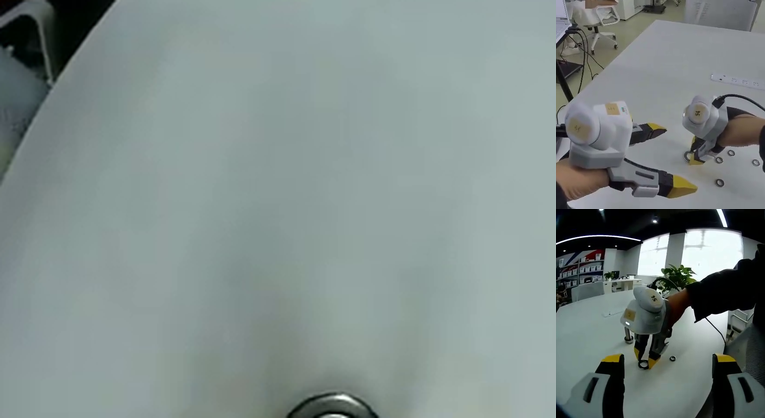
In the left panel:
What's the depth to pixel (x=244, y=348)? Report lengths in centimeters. Roughly 12.7 centimeters
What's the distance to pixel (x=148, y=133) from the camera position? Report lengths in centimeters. Roughly 17.6 centimeters
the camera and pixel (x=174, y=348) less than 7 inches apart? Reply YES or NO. YES
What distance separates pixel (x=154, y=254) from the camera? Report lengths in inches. Roughly 5.8 inches
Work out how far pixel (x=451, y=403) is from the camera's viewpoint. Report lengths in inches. Roughly 4.3 inches
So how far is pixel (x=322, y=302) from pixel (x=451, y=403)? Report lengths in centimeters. Roughly 5.8 centimeters
